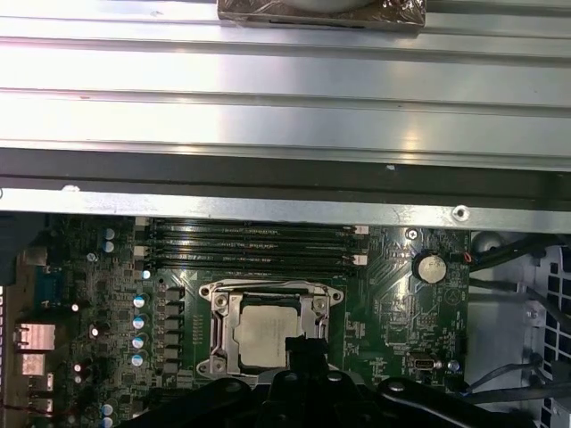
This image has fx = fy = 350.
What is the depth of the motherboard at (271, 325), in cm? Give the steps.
Physical size ≈ 31.1 cm
Edge pixels: (18, 319), (465, 331)
Size in pixels = sqrt((465 - 18)^2 + (331 - 319)^2) = 447 px
Depth = focal length * physical size / size in pixels = 350 * 31.1 / 447 = 24.4 cm
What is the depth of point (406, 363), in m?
0.259
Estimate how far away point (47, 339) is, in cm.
22.7
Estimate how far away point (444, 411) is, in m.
0.097
